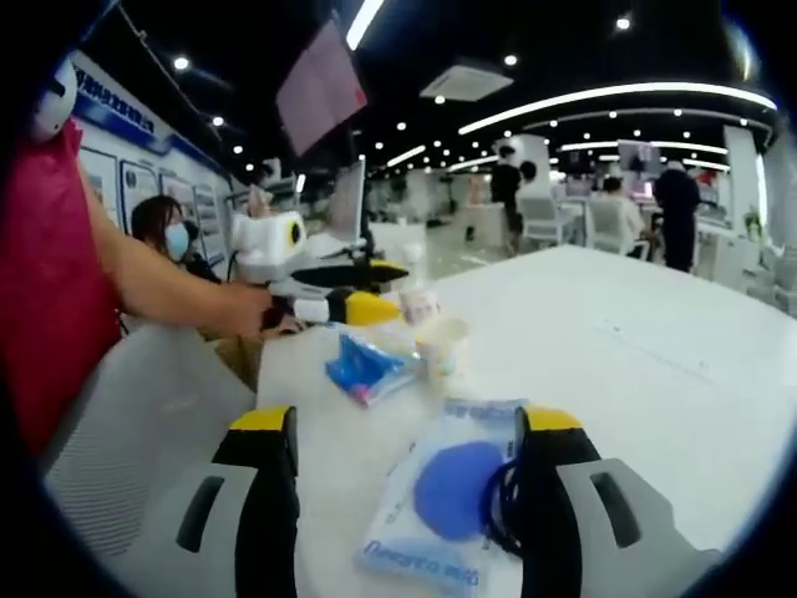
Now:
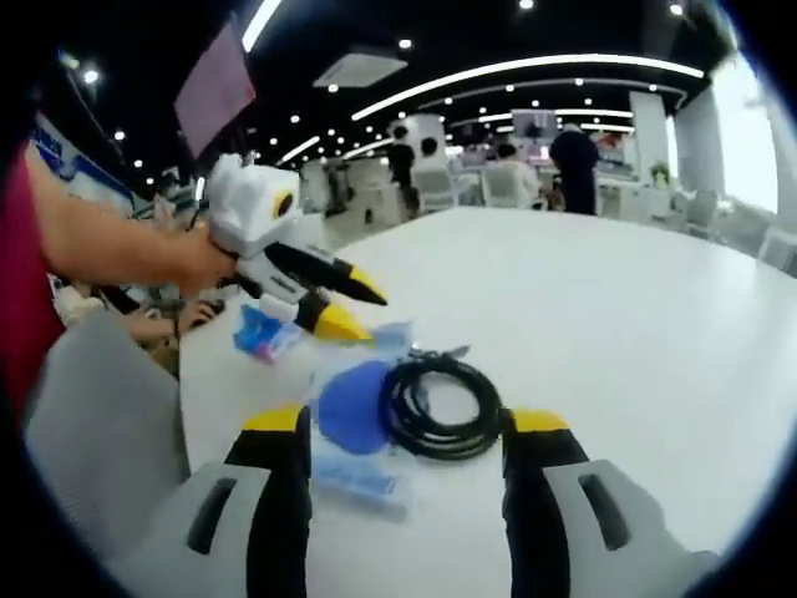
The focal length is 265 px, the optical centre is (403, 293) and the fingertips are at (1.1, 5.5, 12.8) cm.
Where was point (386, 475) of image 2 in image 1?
[473, 567]
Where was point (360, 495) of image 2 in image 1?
[446, 586]
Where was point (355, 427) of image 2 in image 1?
[452, 513]
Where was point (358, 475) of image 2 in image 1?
[446, 564]
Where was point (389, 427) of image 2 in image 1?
[488, 519]
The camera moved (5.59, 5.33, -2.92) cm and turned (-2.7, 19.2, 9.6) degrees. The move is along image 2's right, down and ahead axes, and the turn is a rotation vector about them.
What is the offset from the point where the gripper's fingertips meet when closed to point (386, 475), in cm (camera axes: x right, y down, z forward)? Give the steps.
In image 1: (473, 567)
Lens distortion: too large to triangulate
Depth ≈ 16.3 cm
Right of the camera ≈ -1.3 cm
Down from the camera ≈ 13.5 cm
From the fingertips = (right, down, depth) - fingertips = (-1.3, 13.5, 16.3) - (1.1, 5.5, 12.8) = (-2.4, 8.0, 3.5) cm
Is that point where the fingertips would close? no
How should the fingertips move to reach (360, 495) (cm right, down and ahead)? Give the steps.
In image 1: (446, 586)
Lens distortion: too large to triangulate
Depth ≈ 13.8 cm
Right of the camera ≈ -2.9 cm
Down from the camera ≈ 13.5 cm
From the fingertips = (right, down, depth) - fingertips = (-2.9, 13.5, 13.8) - (1.1, 5.5, 12.8) = (-4.0, 8.0, 1.0) cm
Is that point where the fingertips would close? no
